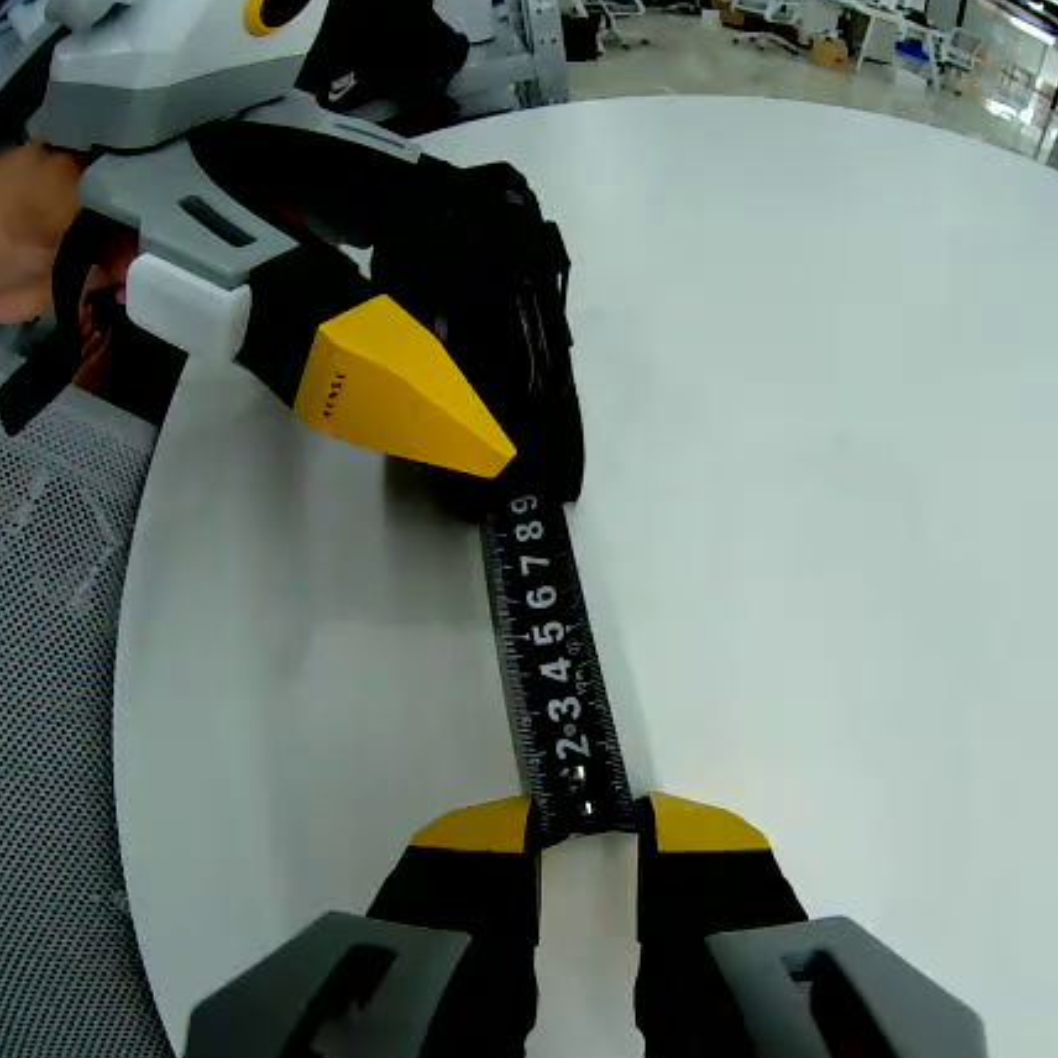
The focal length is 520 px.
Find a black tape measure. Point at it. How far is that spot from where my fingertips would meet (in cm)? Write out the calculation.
Where the fingertips would meet: pixel (608, 776), depth ~ 12.5 cm
Black tape measure: pixel (562, 718), depth ~ 11.4 cm
Forward = object depth - fingertip depth = 11.4 - 12.5 = -1.1 cm
Right of the fingertips ~ -1.1 cm
Down from the fingertips ~ -2.1 cm
Distance = sqrt(forward**2 + right**2 + down**2) = sqrt((-1.1)**2 + (-1.1)**2 + (-2.1)**2) = 2.6 cm
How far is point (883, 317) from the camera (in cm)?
18.3
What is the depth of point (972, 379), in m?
0.170
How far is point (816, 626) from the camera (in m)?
0.139
